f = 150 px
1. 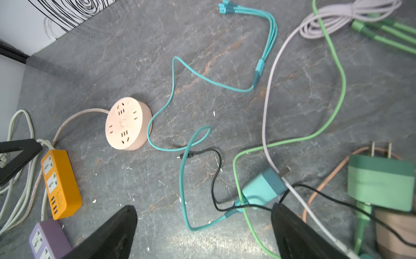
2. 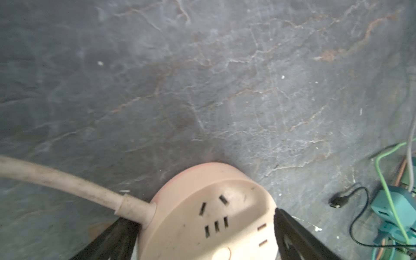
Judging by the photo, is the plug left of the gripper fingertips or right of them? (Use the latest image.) Right.
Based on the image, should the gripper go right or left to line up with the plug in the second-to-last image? Left.
